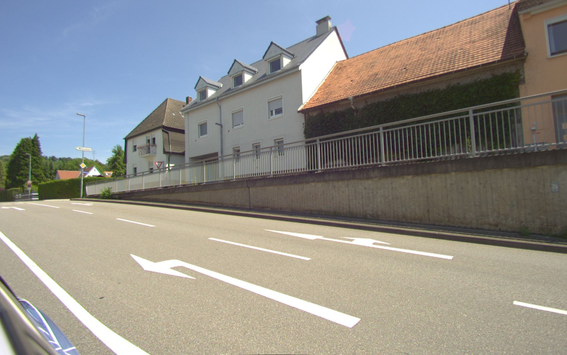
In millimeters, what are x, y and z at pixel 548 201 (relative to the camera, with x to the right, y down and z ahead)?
(6097, 539, 6673)

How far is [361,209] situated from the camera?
9.68 m

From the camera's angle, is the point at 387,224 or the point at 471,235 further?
the point at 387,224

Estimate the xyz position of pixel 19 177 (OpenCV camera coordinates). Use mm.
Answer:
(-55023, 254, 62523)

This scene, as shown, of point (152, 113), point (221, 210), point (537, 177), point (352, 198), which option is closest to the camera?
point (537, 177)

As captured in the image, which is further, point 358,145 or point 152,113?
point 152,113

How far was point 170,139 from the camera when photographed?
3066 centimetres

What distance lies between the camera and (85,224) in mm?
10402

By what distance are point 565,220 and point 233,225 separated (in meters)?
8.58

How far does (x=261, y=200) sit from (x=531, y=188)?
8.89 m

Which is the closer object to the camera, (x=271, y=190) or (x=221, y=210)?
(x=271, y=190)

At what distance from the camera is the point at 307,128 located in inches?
736

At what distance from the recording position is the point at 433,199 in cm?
823

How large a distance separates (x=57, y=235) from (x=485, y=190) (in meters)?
11.5

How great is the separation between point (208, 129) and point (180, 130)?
7602 millimetres

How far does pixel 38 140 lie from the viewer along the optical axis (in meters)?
65.7

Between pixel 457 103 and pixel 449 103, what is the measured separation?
11.9 inches

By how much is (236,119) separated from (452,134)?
15305 mm

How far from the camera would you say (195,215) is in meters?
12.9

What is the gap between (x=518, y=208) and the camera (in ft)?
23.0

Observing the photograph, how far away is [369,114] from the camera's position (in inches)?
642

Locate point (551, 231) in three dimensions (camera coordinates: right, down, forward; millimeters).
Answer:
(6110, 1188, 6612)

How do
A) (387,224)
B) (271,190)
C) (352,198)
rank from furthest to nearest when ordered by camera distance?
(271,190)
(352,198)
(387,224)
